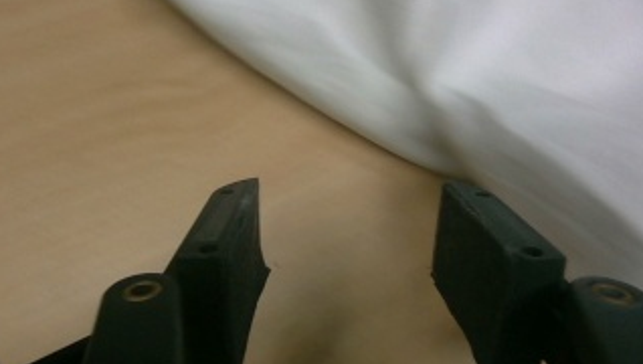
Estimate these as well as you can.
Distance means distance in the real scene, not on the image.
Could you work out the distance between the spot at pixel (439, 183) and the spot at pixel (522, 187)?
Answer:
Roughly 3.1 cm.
Could you work out the distance between the spot at pixel (51, 170) and the spot at pixel (59, 211)?
Answer:
Roughly 1.9 cm.
Could you work out the distance between the spot at pixel (453, 290) and the spot at pixel (338, 25)?
Answer:
Roughly 14.3 cm.
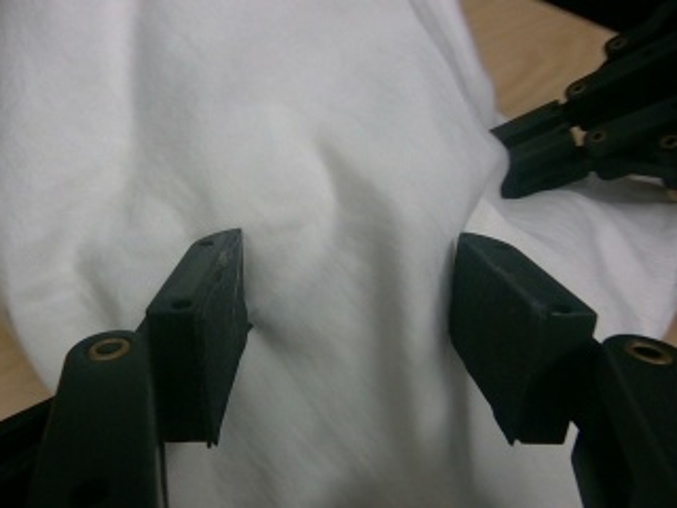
Could you work out the distance between the spot at pixel (584, 341) and the spot at pixel (502, 77)?
Answer:
Roughly 28.1 cm.
Could you work out the distance between the spot at pixel (309, 238) and the spot at pixel (523, 288)?
Answer:
Roughly 4.6 cm.
Could you work out the distance between the spot at pixel (318, 193) and the spot at pixel (130, 390)?
Answer:
Roughly 6.1 cm.
